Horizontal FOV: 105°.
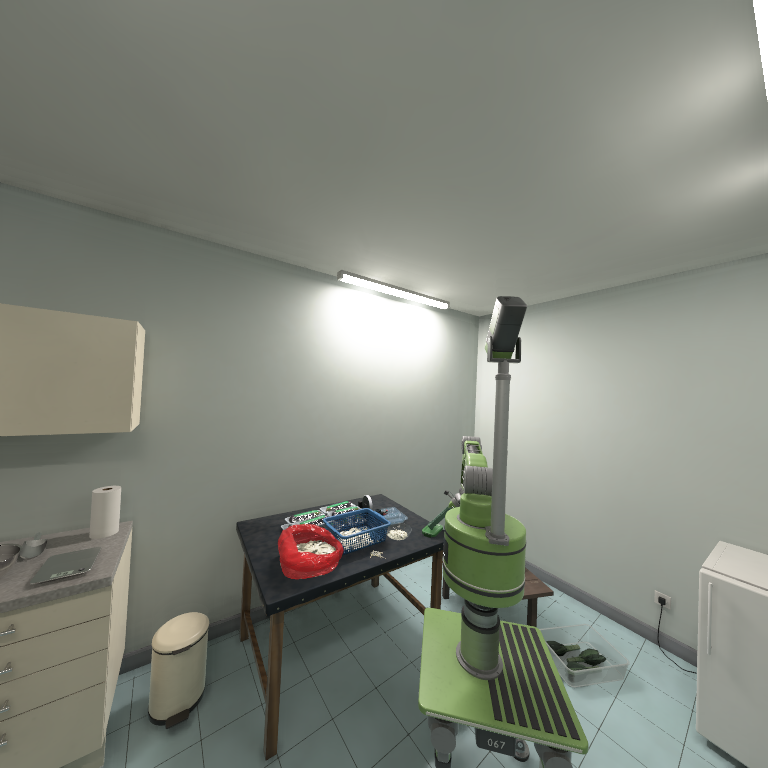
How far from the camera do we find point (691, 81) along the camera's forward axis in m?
0.830

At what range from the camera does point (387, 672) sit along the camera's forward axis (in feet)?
5.720

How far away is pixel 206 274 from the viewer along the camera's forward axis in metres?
1.889

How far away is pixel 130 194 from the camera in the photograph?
145.5cm

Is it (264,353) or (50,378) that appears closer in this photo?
(50,378)

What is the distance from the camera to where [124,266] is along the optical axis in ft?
5.460

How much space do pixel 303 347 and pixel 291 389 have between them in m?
0.336

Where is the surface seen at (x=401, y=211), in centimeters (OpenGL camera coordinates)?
(8.9, 88.2, -149.3)

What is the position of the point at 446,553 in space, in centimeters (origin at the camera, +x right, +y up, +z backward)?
(27.2, -73.8, -127.0)

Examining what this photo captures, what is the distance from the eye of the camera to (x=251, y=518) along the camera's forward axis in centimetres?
205.3

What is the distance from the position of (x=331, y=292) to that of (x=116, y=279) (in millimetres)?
1315

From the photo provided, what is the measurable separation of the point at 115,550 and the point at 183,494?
1.514 ft

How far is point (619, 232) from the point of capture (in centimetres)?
159.0

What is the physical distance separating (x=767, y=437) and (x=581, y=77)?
2.221 m

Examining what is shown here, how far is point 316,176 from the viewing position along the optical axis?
4.174ft

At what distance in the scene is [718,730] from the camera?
4.607 ft

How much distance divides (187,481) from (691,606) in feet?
11.029

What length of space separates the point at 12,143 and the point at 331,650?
299.1 cm

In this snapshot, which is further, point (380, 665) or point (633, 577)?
point (633, 577)

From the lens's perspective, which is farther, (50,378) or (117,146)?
(50,378)

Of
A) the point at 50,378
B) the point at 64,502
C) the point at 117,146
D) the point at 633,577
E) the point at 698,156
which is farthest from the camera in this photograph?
the point at 633,577

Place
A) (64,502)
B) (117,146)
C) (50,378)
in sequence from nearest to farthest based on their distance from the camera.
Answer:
(117,146)
(50,378)
(64,502)

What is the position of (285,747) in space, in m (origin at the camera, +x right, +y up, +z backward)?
(-0.459, -1.693, -1.359)
